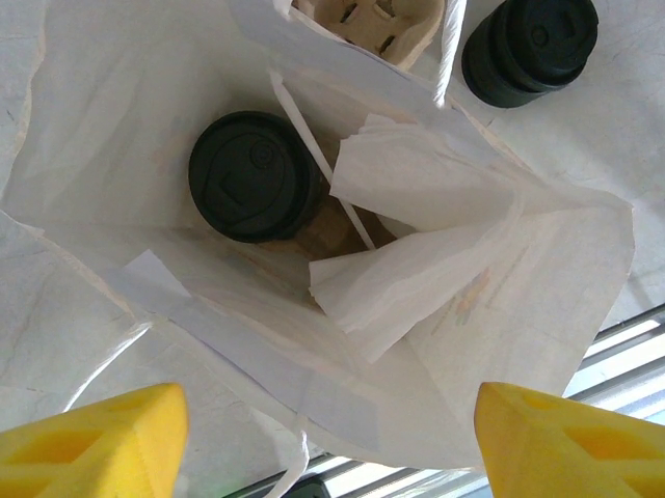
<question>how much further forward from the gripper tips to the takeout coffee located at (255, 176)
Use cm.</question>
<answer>19.0</answer>
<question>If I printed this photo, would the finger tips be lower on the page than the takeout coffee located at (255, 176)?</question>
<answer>yes</answer>
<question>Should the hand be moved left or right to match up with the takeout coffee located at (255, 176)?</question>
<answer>left</answer>
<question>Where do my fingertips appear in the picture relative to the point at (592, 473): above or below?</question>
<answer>above</answer>
